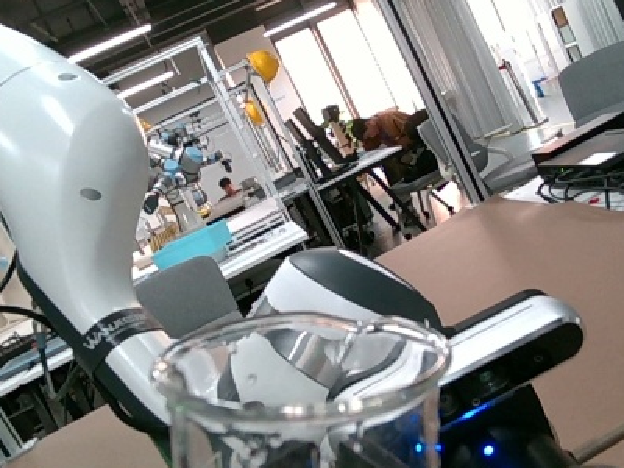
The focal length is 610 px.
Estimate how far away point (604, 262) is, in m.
0.808
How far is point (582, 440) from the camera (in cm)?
50.0
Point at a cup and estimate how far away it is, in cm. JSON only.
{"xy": [304, 414], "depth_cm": 9.2}
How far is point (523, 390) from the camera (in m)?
0.214
